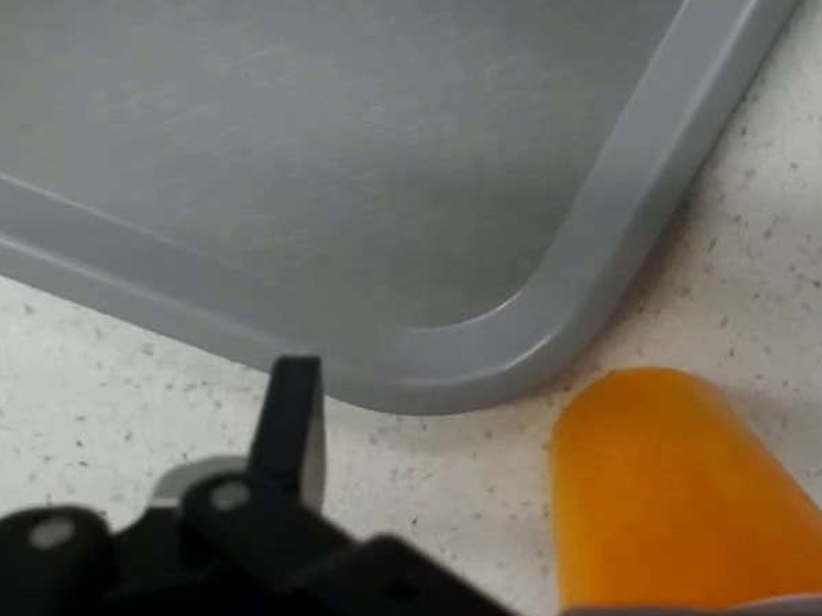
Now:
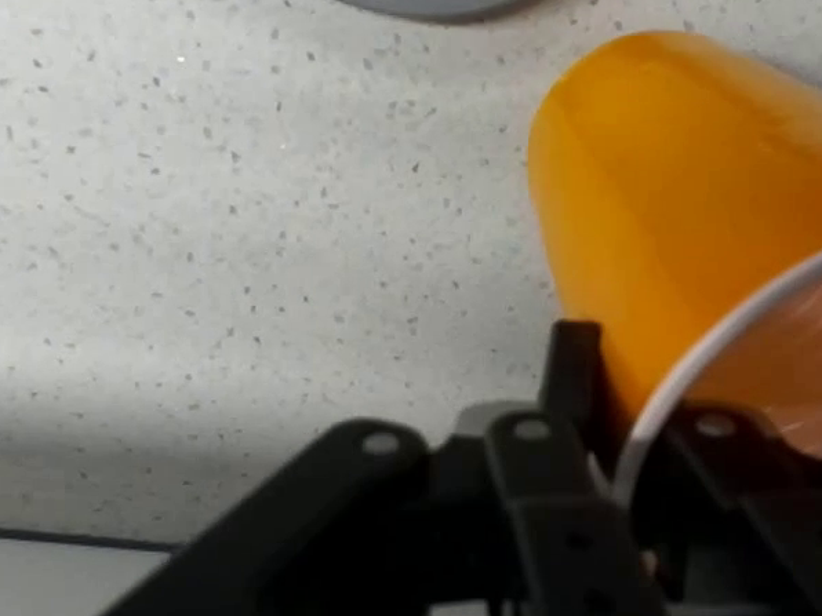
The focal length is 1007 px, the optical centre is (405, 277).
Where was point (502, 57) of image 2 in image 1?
[491, 432]
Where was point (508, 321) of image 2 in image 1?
out of view
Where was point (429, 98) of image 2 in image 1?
[427, 466]
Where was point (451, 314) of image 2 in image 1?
out of view
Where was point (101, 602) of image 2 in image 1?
out of view
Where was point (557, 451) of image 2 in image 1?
on the gripper
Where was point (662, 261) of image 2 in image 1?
out of view
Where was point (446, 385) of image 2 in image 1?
out of view
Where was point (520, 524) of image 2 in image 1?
on the gripper
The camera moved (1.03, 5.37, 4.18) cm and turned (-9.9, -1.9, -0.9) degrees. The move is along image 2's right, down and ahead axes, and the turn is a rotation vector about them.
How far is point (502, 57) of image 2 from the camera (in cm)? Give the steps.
In image 1: (491, 432)
Lens distortion: small
With the camera's turn undone = (491, 432) rotated by (9.9, 1.9, 0.9) degrees = (523, 259)
Disparity in y = 259 − 57 = 202 px
Pixels from centre = 259 − 277 = -18 px
Depth = (focal length × move down − pixels from centre × move ahead) / disparity = (1007 × 5.37 − (-18) × 4.18) / 202 = (5407.59 − (-75.24)) / 202 = 5482.83 / 202 = 27.1 cm
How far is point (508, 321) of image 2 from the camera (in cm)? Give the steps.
In image 1: out of view, so can't triangulate
Estimated depth ≈ 31.9 cm
